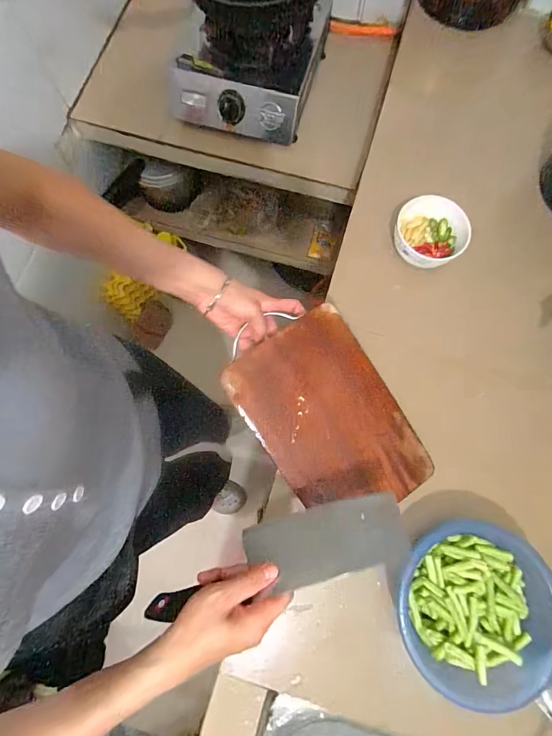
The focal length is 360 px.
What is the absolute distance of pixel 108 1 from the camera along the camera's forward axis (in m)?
0.866

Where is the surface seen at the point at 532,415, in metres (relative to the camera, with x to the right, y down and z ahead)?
(0.440, 0.082, 0.612)

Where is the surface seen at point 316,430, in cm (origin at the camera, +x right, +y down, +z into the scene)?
(5.2, 8.0, 46.0)

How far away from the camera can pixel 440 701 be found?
1.471 feet

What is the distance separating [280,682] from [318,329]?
1.482 ft

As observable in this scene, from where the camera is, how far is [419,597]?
445 mm

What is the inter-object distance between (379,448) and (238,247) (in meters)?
0.899

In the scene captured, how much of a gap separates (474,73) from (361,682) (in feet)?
3.586

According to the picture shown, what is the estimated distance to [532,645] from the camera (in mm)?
431

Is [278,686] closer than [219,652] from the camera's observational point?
No

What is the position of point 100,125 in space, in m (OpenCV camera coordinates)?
(-0.412, -0.569, 0.836)

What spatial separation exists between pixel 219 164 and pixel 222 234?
12.30 inches

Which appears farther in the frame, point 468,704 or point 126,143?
point 126,143

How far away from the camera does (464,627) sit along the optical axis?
0.427 metres

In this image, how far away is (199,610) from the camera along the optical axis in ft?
1.052

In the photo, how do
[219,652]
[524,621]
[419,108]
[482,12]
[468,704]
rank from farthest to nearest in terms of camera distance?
[419,108]
[482,12]
[524,621]
[468,704]
[219,652]

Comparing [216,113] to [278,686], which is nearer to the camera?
[278,686]

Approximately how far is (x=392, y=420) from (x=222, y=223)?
91.1 cm

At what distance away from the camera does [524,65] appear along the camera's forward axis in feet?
2.315

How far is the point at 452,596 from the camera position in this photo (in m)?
0.431

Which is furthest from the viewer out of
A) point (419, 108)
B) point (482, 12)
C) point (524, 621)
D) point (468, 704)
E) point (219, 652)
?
point (419, 108)

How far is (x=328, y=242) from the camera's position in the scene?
42.67 inches

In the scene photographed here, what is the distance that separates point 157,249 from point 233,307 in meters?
0.108
